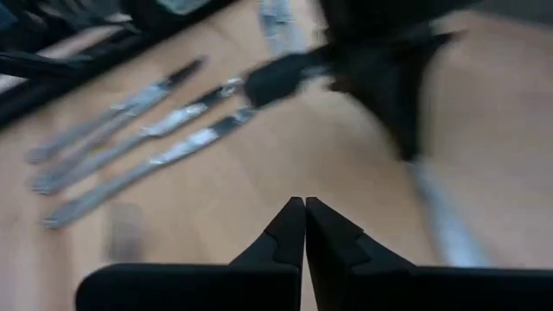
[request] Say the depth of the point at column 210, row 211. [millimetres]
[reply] 215 millimetres
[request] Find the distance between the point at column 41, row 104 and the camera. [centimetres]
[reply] 38.1 centimetres
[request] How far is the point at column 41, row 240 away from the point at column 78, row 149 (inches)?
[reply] 4.2 inches
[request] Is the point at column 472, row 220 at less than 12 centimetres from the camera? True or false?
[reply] false
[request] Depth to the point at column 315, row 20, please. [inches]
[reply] 13.4 inches
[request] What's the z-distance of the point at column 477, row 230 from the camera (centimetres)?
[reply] 16.1 centimetres
